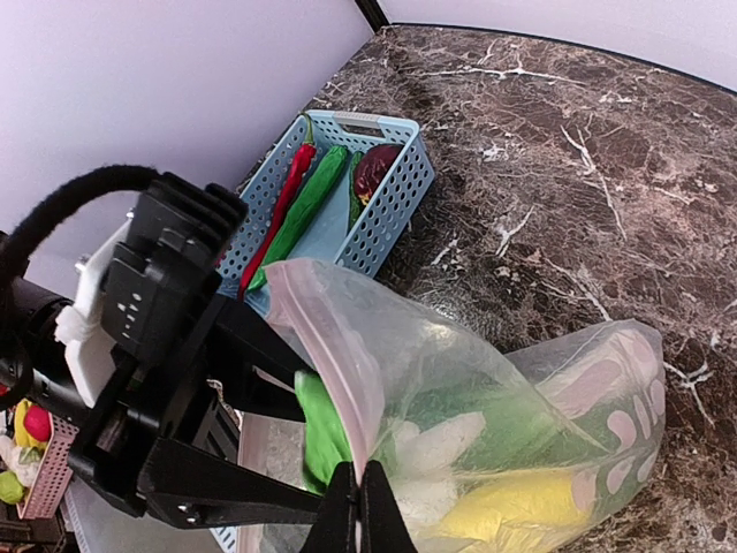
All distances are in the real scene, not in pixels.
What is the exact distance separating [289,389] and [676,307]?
1.101ft

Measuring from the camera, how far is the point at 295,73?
27.15 inches

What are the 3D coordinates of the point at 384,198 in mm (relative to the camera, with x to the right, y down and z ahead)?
(27, -82, 408)

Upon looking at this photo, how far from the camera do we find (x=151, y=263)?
7.5cm

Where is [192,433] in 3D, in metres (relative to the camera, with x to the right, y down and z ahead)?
(-0.076, 0.072, 0.162)

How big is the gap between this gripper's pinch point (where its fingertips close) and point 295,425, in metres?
0.35

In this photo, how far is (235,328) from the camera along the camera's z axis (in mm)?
161

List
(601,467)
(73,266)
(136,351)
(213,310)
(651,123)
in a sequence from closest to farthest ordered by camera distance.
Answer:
1. (136,351)
2. (213,310)
3. (601,467)
4. (651,123)
5. (73,266)

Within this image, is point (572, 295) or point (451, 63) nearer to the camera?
point (572, 295)

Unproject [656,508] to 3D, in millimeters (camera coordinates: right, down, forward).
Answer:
(244, 189, 219)

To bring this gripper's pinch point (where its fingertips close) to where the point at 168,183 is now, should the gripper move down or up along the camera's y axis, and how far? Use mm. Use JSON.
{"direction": "up", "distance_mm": 74}

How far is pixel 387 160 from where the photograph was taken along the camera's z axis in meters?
0.42

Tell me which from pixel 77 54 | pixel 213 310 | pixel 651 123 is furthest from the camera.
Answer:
pixel 77 54

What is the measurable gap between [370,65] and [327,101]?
10.7cm

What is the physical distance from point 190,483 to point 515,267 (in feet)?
1.14

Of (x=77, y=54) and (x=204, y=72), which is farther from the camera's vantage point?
(x=204, y=72)

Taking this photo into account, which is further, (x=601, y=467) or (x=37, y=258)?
(x=37, y=258)

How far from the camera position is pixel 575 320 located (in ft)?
1.06

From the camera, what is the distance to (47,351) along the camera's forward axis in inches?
5.10

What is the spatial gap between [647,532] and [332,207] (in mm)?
512

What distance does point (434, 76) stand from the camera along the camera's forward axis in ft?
1.82

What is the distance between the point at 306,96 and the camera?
0.73 meters

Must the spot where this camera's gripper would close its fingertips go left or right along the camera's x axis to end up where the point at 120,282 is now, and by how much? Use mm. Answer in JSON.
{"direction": "left", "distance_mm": 53}

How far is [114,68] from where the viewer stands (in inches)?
18.75

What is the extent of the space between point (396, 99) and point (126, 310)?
578 millimetres

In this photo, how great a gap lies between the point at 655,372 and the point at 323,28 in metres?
0.78

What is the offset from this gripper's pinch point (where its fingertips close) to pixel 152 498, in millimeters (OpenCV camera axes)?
(-70, 23, 14)
